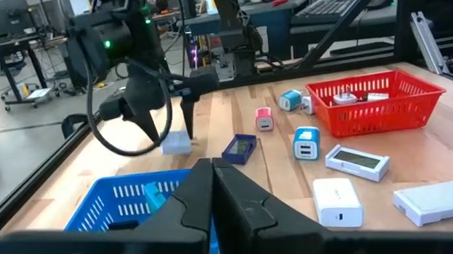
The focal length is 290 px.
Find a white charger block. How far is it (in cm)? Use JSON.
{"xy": [175, 146], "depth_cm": 47.2}
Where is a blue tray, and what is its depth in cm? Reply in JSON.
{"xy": [114, 203], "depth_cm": 34.4}
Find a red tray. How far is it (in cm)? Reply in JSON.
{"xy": [400, 112], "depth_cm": 39.8}
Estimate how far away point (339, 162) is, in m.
0.357
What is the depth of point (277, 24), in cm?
98.4
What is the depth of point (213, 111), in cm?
62.2
